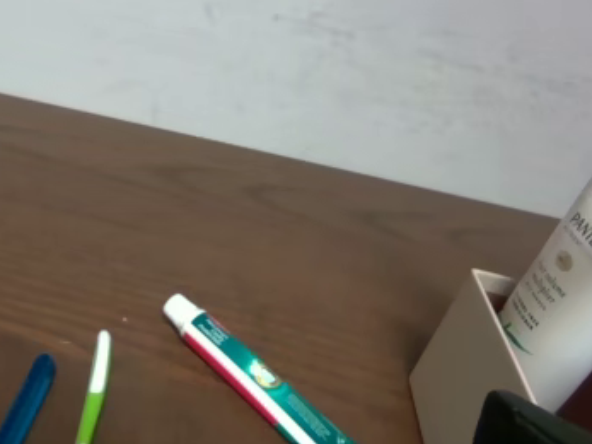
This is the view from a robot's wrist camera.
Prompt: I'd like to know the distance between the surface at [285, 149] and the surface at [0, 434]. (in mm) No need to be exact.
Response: 442 millimeters.

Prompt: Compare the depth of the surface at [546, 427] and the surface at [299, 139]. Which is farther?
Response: The surface at [299, 139].

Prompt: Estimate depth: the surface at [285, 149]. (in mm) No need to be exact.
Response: 622 millimeters.

